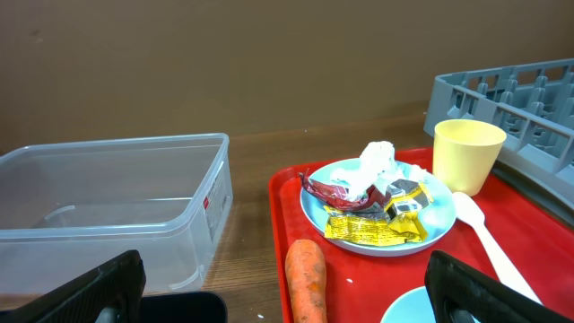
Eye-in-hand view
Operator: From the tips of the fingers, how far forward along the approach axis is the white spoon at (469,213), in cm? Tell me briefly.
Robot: About 19.8 centimetres along the axis.
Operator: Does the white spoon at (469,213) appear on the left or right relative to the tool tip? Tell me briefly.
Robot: The white spoon at (469,213)? right.
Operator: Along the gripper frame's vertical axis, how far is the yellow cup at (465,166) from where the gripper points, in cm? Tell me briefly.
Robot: Shift 8.3 centimetres down.
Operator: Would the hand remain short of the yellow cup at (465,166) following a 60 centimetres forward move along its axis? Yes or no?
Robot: No.
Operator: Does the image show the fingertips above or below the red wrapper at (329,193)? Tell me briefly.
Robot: In the image, the fingertips are below the red wrapper at (329,193).
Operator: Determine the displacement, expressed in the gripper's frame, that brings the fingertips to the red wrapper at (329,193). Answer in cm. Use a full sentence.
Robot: Move the gripper 5.1 centimetres to the right, 11.8 centimetres down and 23.1 centimetres forward.
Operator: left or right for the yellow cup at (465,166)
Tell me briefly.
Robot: Right, I think.
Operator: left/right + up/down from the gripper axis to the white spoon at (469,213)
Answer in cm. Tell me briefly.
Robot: It's 20.7 centimetres to the right and 12.4 centimetres down.
